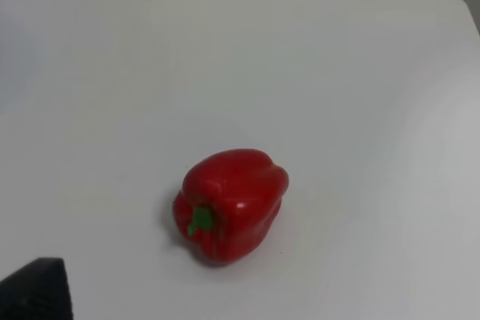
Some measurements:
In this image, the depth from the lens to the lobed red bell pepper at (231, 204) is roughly 372 millimetres.
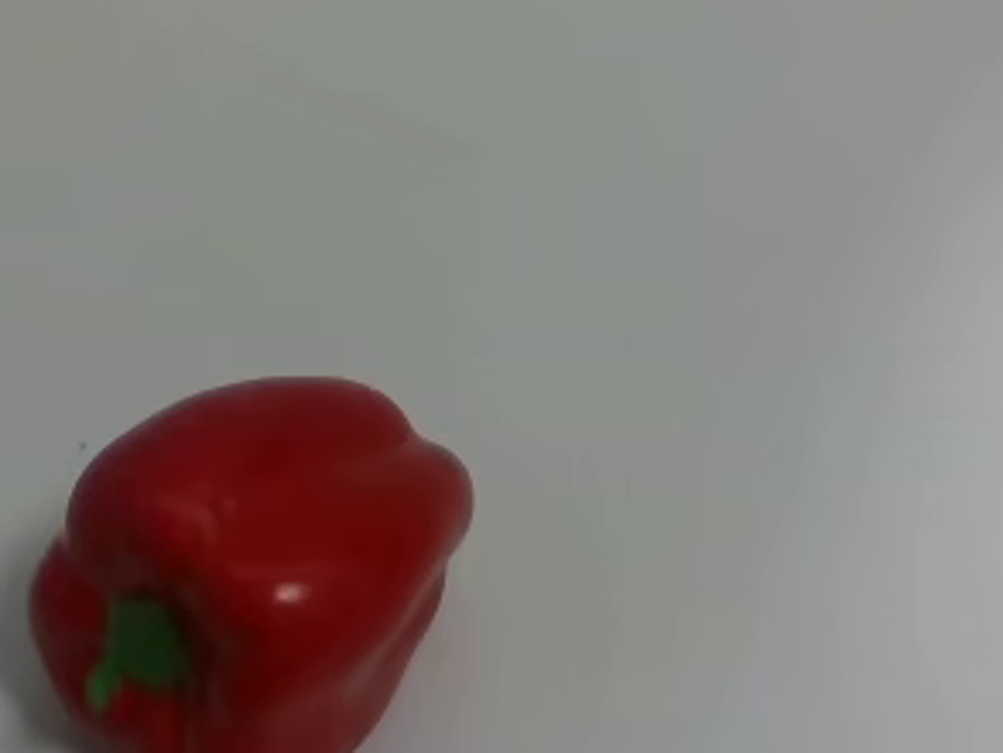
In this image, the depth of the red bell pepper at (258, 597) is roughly 367 millimetres.
